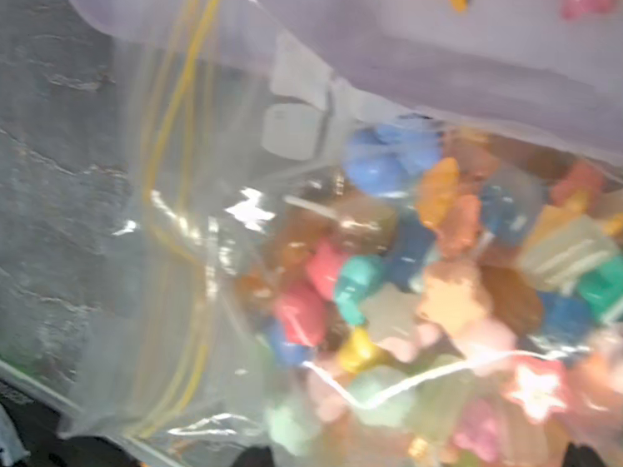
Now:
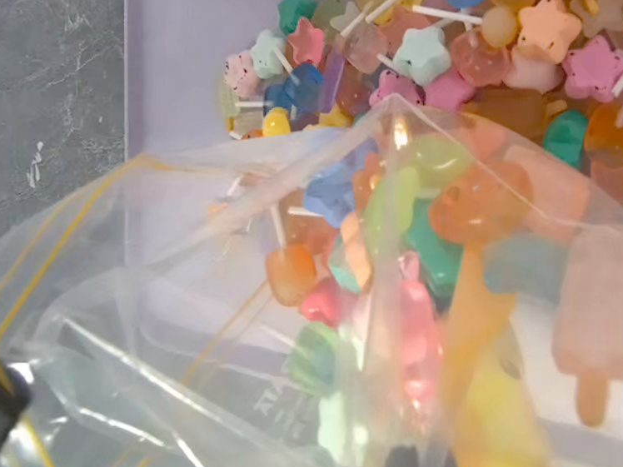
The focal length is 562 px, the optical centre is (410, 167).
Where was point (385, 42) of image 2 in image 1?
out of view
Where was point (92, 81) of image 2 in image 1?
out of view
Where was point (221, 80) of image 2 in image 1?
out of view
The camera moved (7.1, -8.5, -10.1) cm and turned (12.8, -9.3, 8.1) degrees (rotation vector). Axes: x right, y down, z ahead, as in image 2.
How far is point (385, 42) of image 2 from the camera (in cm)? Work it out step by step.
Match in image 1: out of view, so can't triangulate
Estimated depth ≈ 26.4 cm
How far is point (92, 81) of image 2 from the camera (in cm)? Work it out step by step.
Match in image 1: out of view, so can't triangulate
Estimated depth ≈ 40.3 cm
